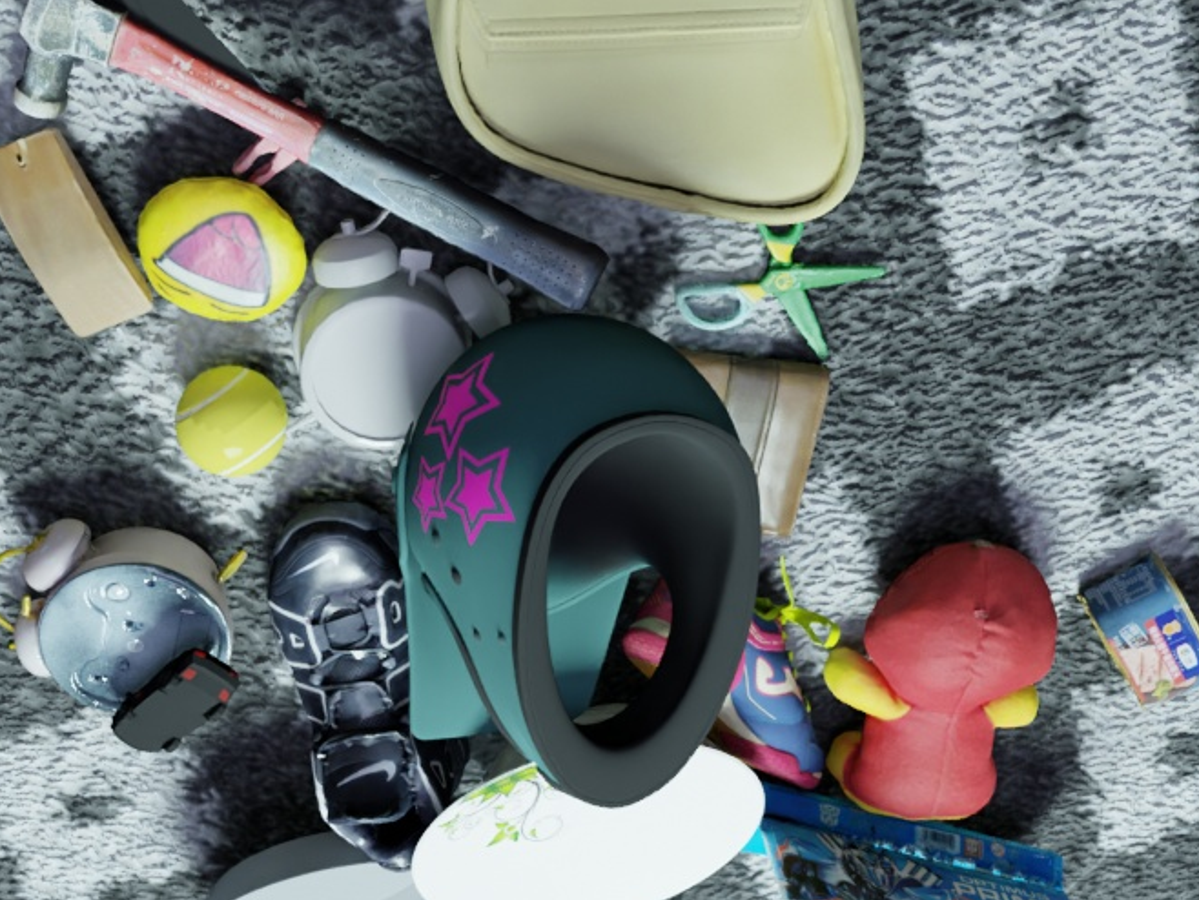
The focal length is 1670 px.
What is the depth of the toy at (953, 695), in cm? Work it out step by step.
Edges: (945, 544), (943, 821)
Real span parallel to the image plane ≈ 18.3 cm
Apparent span = √((945 − 943)² + (821 − 544)²) = 277 px
Distance from the camera = focal length × real span ÷ apparent span = 1670 × 18.3 ÷ 277 = 110.3 cm
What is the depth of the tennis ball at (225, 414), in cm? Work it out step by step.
Edges: (174, 421), (289, 421)
Real span parallel to the image plane ≈ 6.7 cm
Apparent span = 289 − 174 = 115 px
Distance from the camera = focal length × real span ÷ apparent span = 1670 × 6.7 ÷ 115 = 97.3 cm
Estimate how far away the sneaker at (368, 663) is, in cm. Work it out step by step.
Edges: (319, 502), (407, 868)
Real span parallel to the image plane ≈ 23.5 cm
Apparent span = √((407 − 319)² + (868 − 502)²) = 376 px
Distance from the camera = focal length × real span ÷ apparent span = 1670 × 23.5 ÷ 376 = 104.4 cm
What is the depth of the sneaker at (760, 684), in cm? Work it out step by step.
Edges: (644, 600), (823, 770)
Real span parallel to the image plane ≈ 16.1 cm
Apparent span = √((823 − 644)² + (770 − 600)²) = 247 px
Distance from the camera = focal length × real span ÷ apparent span = 1670 × 16.1 ÷ 247 = 108.9 cm
